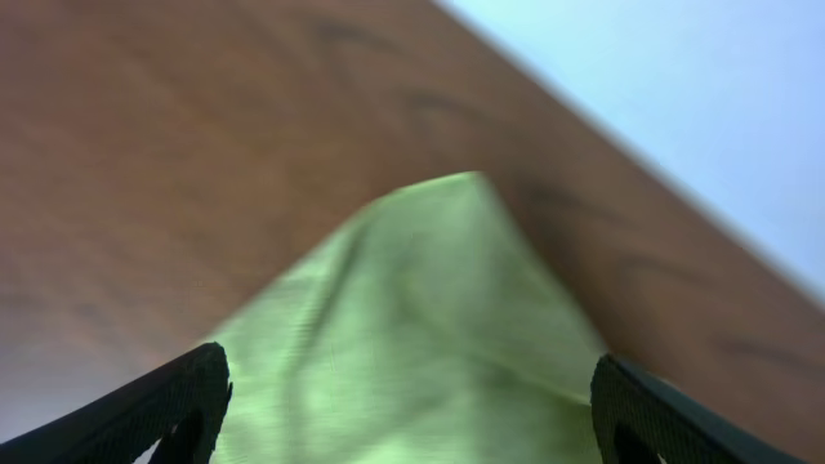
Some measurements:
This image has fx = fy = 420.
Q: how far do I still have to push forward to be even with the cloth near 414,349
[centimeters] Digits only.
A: 13.1
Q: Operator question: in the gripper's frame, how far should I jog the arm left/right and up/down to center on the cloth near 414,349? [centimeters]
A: right 0.3 and down 10.2
